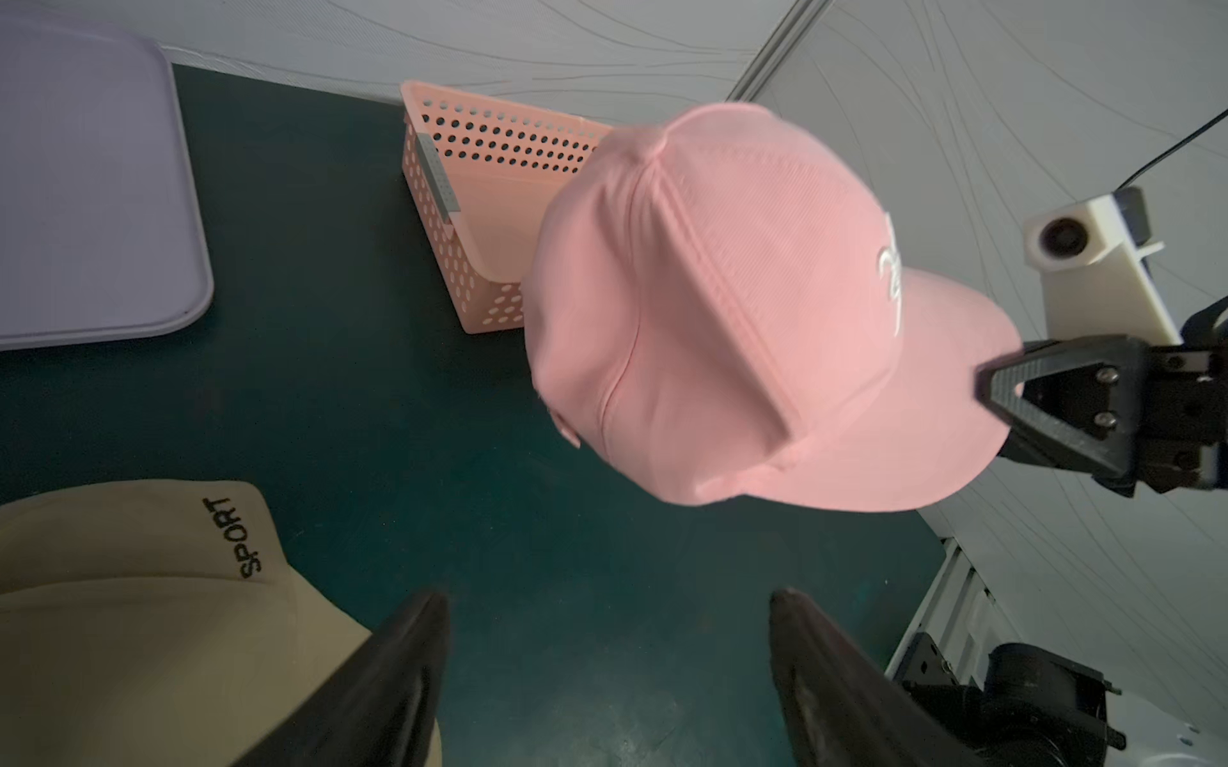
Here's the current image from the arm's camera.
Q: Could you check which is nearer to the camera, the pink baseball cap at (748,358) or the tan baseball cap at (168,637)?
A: The pink baseball cap.
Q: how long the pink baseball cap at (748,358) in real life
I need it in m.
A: ~0.209 meters.
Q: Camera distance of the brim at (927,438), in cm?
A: ~19.5 centimeters.
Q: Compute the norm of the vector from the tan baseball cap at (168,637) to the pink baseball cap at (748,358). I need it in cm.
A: ~24.9 centimeters.
